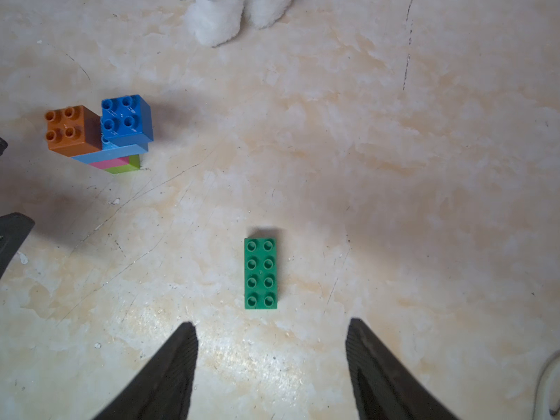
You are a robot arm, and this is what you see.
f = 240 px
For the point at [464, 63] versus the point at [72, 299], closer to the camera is the point at [72, 299].
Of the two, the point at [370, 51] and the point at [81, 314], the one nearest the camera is the point at [81, 314].
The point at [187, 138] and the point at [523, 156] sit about 377 mm from each other.
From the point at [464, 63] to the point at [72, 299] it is 510 mm.
